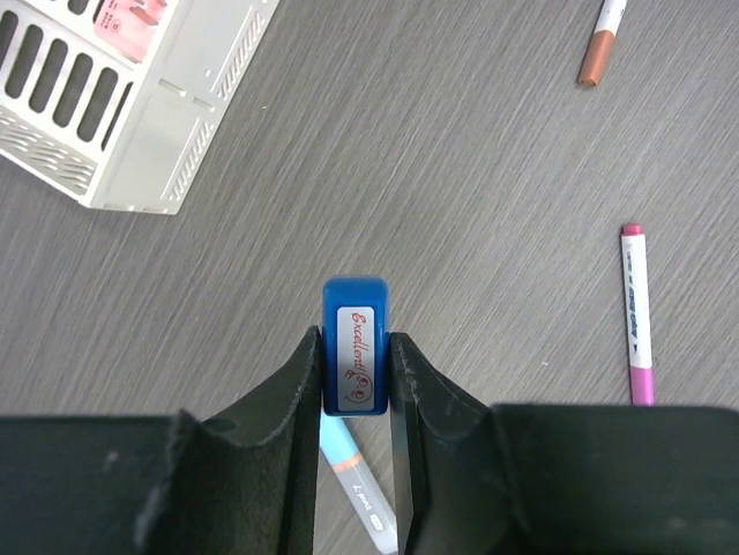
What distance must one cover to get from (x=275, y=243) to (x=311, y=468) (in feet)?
0.801

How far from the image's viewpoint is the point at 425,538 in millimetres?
77

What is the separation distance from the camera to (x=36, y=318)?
371mm

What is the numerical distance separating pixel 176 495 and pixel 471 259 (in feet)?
0.949

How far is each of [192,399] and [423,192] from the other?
0.238 meters

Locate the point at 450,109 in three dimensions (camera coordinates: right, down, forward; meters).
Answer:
(0.054, -0.115, 0.304)

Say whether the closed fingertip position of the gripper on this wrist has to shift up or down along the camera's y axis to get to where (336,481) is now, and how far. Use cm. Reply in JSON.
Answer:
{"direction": "down", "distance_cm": 13.5}

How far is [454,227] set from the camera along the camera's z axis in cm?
31.1

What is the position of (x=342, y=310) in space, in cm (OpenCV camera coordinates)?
(-0.8, 0.8, 12.7)

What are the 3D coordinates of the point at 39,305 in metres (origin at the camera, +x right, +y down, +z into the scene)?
(-0.272, 0.021, 0.369)

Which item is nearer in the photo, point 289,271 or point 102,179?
point 102,179

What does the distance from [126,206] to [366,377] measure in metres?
0.233

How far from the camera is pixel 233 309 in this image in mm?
342

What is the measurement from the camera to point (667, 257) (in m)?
0.291

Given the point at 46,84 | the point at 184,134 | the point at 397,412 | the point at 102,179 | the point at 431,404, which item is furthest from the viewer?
the point at 46,84

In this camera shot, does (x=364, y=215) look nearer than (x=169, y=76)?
No

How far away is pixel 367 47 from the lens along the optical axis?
308 mm

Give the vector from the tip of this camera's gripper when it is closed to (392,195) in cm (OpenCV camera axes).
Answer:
(1.8, -7.6, 16.6)

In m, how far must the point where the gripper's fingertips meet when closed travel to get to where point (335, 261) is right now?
0.181

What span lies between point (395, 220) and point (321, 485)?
20.7cm

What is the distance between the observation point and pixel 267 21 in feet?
1.033

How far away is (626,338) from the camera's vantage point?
0.300m

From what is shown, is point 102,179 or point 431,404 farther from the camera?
point 102,179

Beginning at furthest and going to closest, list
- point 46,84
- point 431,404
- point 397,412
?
point 46,84, point 397,412, point 431,404

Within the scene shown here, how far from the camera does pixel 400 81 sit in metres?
0.307

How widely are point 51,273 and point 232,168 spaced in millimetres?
179

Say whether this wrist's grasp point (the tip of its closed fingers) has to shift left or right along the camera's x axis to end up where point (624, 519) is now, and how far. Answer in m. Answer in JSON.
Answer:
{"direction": "right", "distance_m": 0.021}
